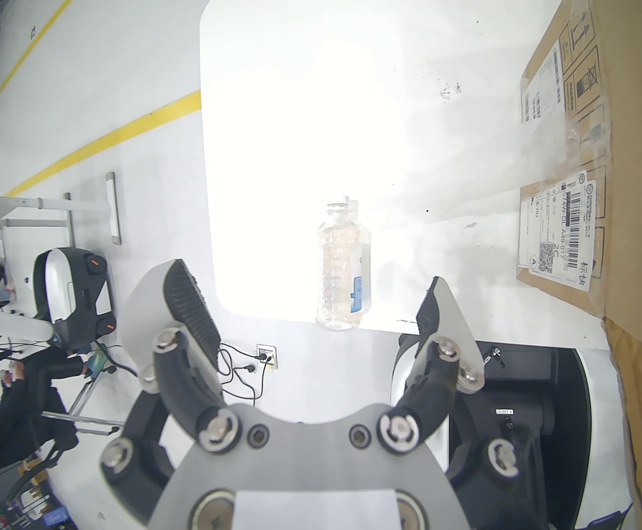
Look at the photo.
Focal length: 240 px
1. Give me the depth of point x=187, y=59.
About 1157 mm.
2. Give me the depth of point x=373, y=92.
About 325 mm.
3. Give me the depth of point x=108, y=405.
About 1847 mm.
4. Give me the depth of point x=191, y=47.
About 1141 mm.
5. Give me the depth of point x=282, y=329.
About 1114 mm.
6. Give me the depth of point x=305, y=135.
About 367 mm.
